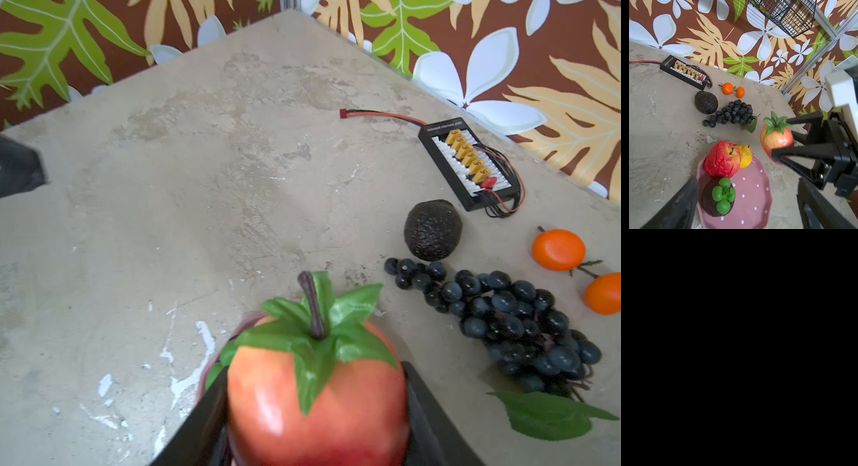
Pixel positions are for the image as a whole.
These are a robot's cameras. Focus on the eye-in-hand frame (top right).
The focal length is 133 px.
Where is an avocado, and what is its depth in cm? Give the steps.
Position in the image: (706, 102)
Endpoints: (703, 113), (708, 92)
Apparent size = √((708 - 703)² + (113 - 92)²) = 22 px
Real size ≈ 5.8 cm
Distance from the camera = focal length · real size / apparent size = 133 · 5.8 / 22 = 35.1 cm
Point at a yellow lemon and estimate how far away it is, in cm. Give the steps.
Position in the image: (745, 155)
Endpoints: (743, 145), (747, 166)
Apparent size = √((747 - 743)² + (166 - 145)²) = 21 px
Real size ≈ 4.9 cm
Distance from the camera = focal length · real size / apparent size = 133 · 4.9 / 21 = 31.0 cm
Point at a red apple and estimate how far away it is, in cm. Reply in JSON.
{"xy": [722, 160], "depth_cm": 25.6}
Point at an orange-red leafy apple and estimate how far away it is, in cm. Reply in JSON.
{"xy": [776, 137], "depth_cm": 18.9}
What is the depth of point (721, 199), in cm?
22.1
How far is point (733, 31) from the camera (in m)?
0.529
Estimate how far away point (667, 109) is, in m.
0.338
